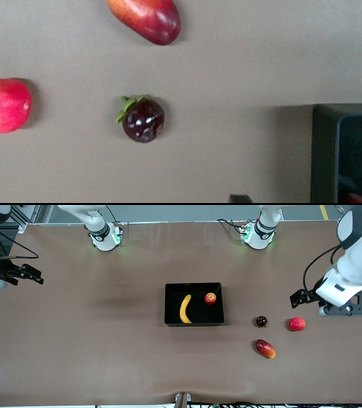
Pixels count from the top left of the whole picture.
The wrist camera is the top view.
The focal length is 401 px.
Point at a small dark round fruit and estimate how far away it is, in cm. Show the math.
Position in the image: (142, 118)
Edge pixels: (128, 136), (159, 105)
Size in the image = √((159 − 128)² + (136 − 105)²) = 44 px
True size ≈ 6.0 cm
Distance = focal length × true size / size in the image = 401 × 6.0 / 44 = 54.7 cm
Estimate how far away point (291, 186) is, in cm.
57.9
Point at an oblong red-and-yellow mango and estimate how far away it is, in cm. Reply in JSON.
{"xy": [144, 6], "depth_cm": 51.4}
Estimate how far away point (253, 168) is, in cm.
58.0
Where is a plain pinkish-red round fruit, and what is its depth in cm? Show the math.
Position in the image: (1, 105)
Edge pixels: (1, 78), (1, 133)
Size in the image = 133 − 78 = 55 px
True size ≈ 7.4 cm
Distance = focal length × true size / size in the image = 401 × 7.4 / 55 = 54.0 cm
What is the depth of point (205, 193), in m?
0.588
